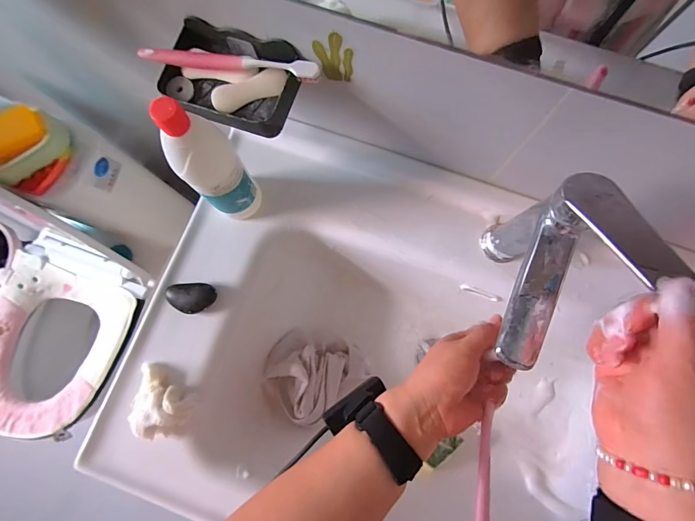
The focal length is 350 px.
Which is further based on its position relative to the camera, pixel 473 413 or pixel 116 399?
pixel 116 399

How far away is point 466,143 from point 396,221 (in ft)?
0.435

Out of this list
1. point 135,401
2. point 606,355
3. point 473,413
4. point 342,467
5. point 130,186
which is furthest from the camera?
point 130,186

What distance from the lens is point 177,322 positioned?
0.455 m

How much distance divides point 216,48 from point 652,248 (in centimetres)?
45.1

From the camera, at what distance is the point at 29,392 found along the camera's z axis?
1029 millimetres

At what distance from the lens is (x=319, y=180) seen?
0.486 meters

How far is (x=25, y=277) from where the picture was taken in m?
0.938

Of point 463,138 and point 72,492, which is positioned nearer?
point 463,138

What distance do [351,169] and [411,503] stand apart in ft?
1.551

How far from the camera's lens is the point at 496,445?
55.1cm

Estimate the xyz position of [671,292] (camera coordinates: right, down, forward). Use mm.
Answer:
(215, 21, 231)

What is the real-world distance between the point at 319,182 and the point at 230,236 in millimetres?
145

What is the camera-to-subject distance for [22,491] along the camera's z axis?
140.9 cm

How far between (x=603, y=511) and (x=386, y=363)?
0.362 meters

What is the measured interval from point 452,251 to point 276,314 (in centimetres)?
27.3

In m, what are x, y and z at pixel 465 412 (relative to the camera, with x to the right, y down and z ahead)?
(0.110, 0.142, 0.326)

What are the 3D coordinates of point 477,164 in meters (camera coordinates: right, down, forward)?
(0.166, -0.122, 0.444)

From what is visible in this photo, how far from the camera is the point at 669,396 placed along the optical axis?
210 mm

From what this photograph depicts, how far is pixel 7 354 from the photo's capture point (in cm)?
95.7

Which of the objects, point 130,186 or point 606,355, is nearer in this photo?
point 606,355

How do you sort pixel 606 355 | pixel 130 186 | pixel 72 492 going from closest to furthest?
pixel 606 355, pixel 130 186, pixel 72 492

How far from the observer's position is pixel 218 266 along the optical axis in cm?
48.6
